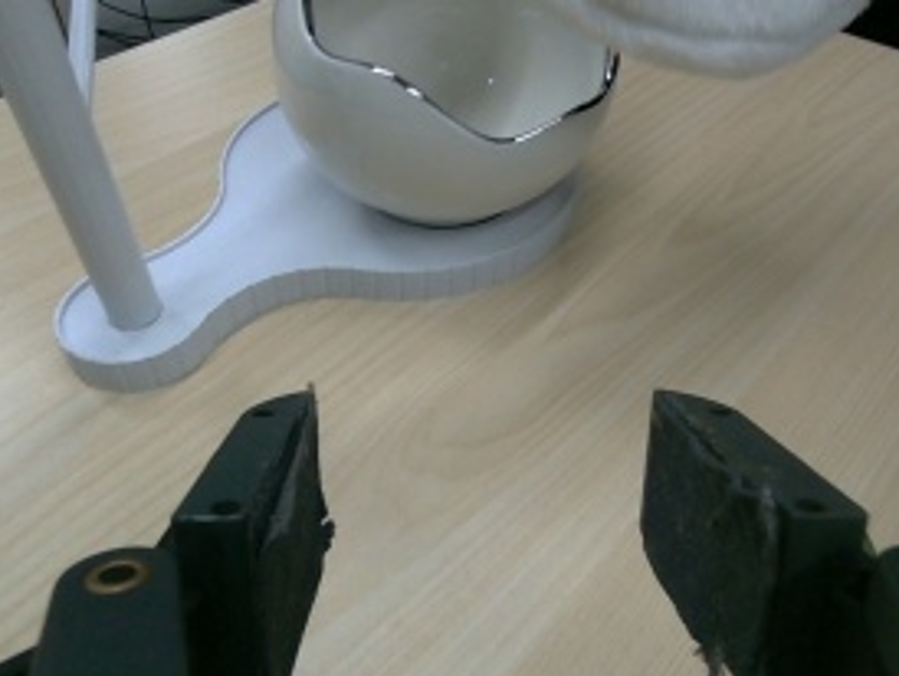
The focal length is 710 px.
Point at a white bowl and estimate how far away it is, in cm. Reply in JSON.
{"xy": [405, 96], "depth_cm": 23.0}
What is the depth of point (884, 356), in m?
0.28
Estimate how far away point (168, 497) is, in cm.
22.8
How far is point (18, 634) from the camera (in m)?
0.20
